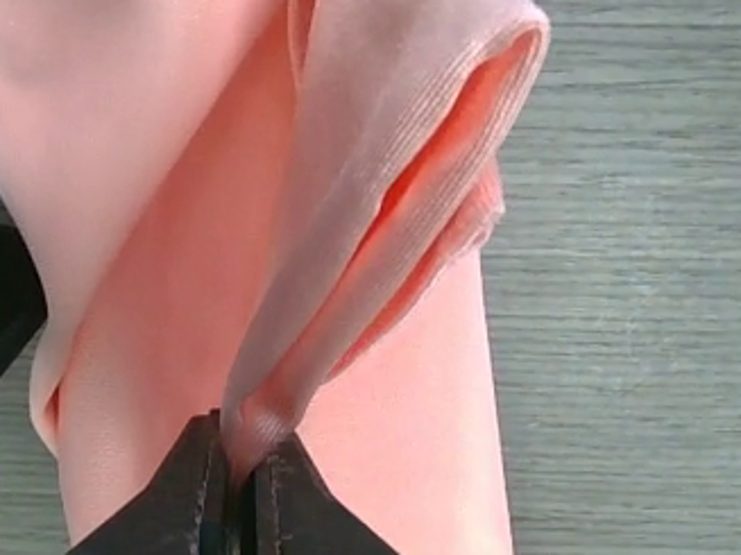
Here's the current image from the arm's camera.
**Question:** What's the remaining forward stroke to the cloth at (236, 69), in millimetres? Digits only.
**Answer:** 49

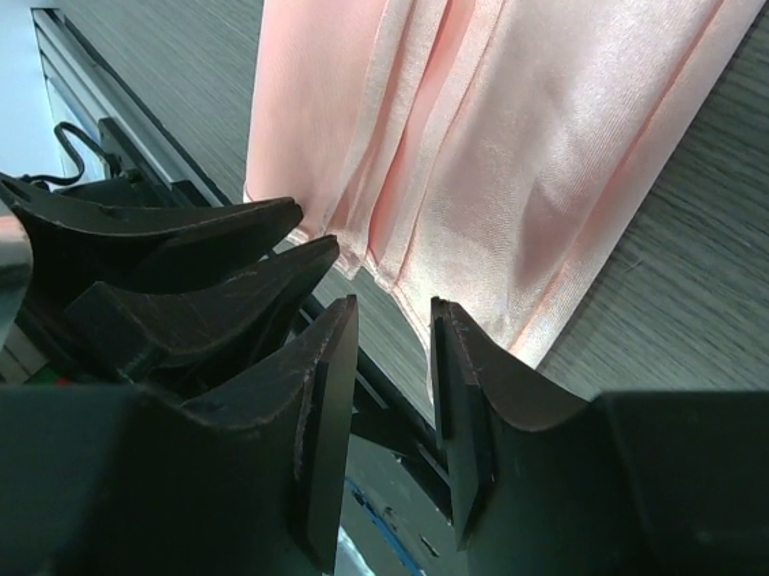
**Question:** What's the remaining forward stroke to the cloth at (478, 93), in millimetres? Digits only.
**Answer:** 55

